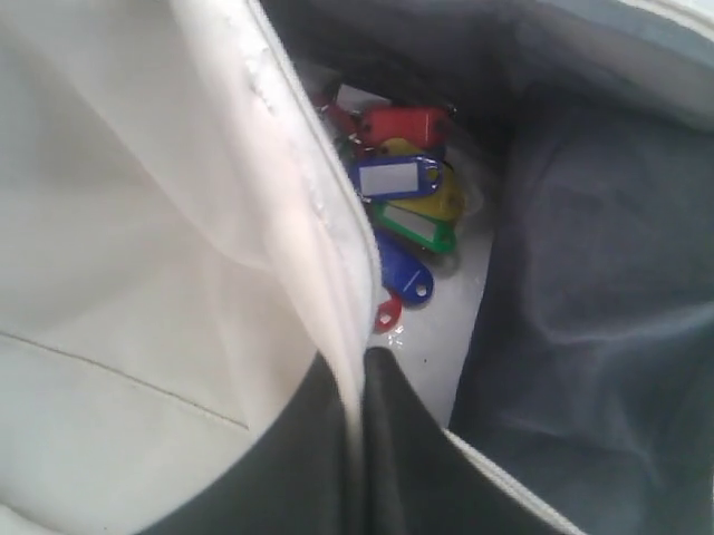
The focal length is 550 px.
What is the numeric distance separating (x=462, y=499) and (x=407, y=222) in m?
0.158

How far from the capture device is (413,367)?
0.220 metres

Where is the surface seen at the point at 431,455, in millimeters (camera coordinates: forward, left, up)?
(78, -11, -30)

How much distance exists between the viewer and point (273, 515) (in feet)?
0.200

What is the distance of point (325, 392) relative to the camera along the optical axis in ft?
0.298

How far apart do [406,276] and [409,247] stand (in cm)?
1.3

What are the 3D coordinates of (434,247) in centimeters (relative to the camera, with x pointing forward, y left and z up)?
(21.9, -3.1, -0.1)

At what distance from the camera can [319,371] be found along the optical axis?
97 mm

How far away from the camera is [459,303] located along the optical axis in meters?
0.226

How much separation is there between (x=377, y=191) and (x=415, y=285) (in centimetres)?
4.3

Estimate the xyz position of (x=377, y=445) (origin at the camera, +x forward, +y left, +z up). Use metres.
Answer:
(0.080, -0.003, -0.029)

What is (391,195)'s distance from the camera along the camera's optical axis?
0.213m

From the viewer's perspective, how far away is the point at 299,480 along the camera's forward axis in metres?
0.069

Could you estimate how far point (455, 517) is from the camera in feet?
0.204

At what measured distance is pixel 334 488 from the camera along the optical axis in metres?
0.067
